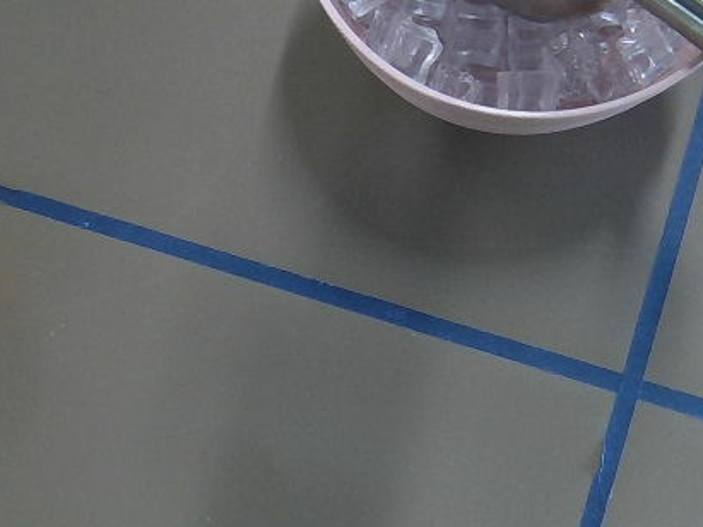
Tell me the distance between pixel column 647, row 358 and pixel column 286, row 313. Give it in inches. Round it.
Somewhere around 7 in.

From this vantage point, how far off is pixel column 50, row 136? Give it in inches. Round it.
Somewhere near 17 in.

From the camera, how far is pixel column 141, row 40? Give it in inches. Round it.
Maybe 17 in.

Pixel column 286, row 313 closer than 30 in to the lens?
yes

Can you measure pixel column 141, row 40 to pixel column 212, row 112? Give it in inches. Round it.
Somewhere around 2 in.

